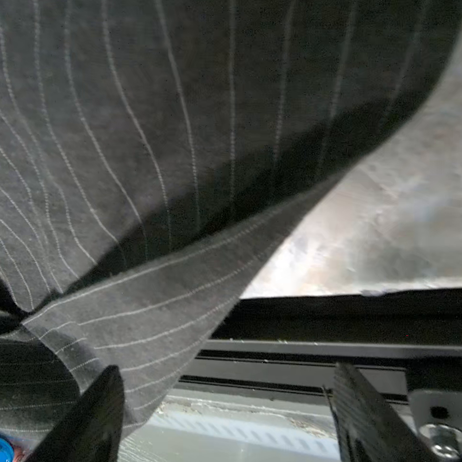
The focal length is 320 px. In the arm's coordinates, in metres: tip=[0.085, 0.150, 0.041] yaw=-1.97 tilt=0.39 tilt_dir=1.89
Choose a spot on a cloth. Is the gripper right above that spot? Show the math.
Cloth: pixel (116, 87)
Spot straight below the gripper: (238, 313)
Offset right in the image ≈ -0.034 m
Offset up in the image ≈ 0.069 m
Image right, in the arm's axes = (cos(yaw), sin(yaw)) = (cos(-1.97), sin(-1.97)) = (-0.389, -0.921)
Image up, in the arm's axes = (-sin(yaw), cos(yaw)) = (0.921, -0.389)
Move = offset right · image right + offset up · image up = -0.034 · (-0.389, -0.921) + 0.069 · (0.921, -0.389) = (0.077, 0.004) m
Target = tip + move = (0.085, 0.150) + (0.077, 0.004) = (0.162, 0.154) m
Length of the move = √(0.077² + 0.004²) = 0.077 m
Lined up (within 0.02 m)? 0.077 ≥ 0.02, so no
